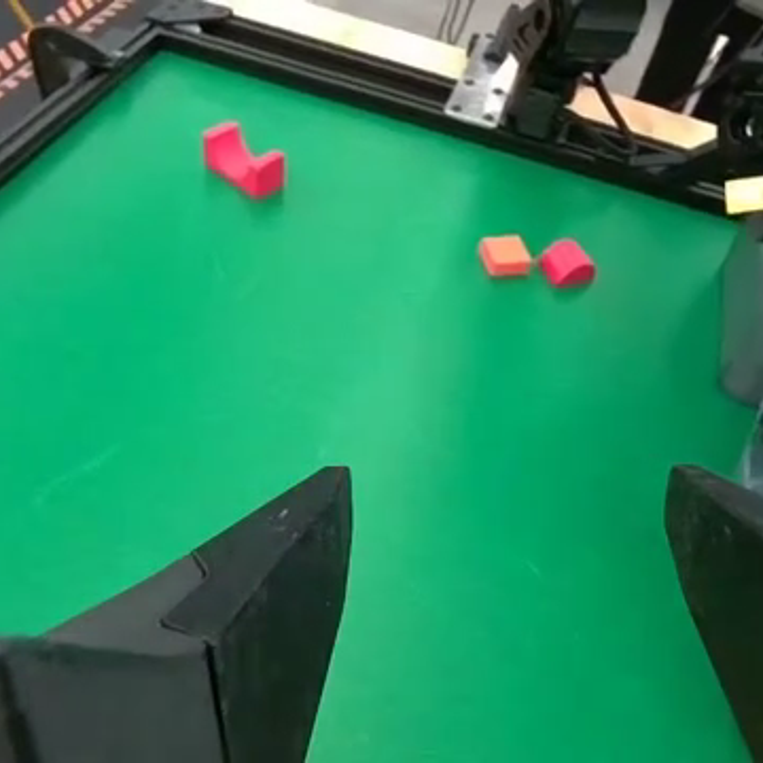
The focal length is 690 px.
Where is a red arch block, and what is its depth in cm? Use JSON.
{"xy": [255, 172], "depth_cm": 53.0}
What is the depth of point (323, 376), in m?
0.448
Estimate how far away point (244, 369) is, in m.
0.441
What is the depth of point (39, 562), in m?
0.344
